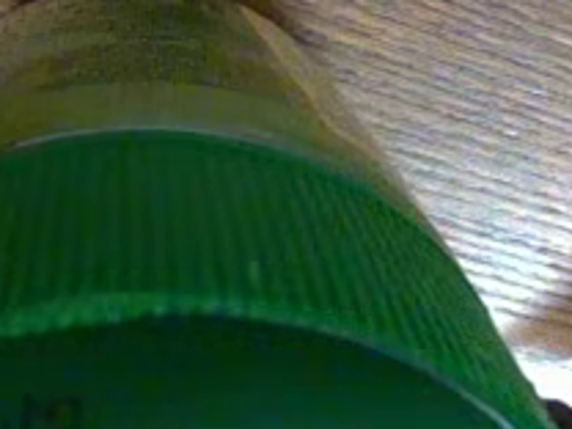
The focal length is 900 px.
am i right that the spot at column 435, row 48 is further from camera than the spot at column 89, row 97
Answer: Yes.
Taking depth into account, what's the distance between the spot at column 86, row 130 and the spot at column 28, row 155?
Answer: Approximately 0.5 centimeters.
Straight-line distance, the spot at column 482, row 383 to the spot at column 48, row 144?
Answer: Approximately 3.4 centimeters.
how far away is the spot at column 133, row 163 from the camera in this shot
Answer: Approximately 6.1 centimeters.
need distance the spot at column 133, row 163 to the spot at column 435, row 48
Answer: Approximately 8.3 centimeters.
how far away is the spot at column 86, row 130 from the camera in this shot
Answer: Approximately 6.5 centimeters.
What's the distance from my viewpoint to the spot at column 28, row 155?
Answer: Approximately 6.3 centimeters.
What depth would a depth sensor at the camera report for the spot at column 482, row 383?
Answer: Approximately 5.7 centimeters.
